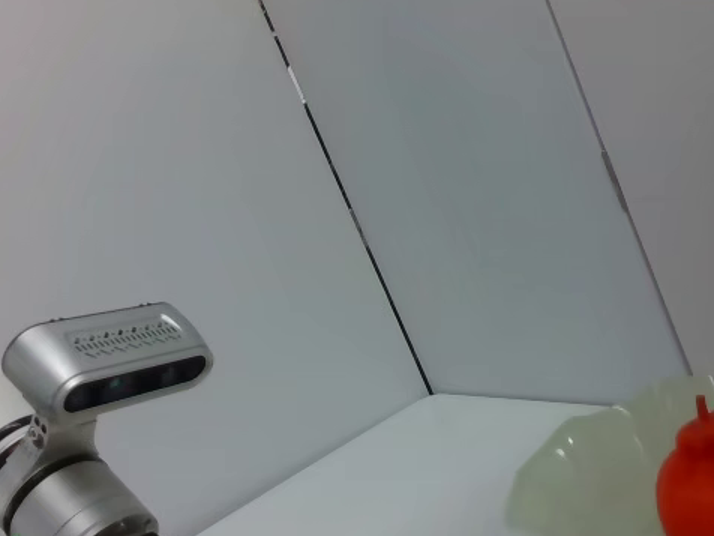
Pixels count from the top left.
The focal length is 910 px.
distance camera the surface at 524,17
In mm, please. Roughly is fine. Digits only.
665

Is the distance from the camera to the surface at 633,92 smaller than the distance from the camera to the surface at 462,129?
yes

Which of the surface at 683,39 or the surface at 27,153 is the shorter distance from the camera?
surface at 683,39

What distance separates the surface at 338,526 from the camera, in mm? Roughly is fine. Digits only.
774

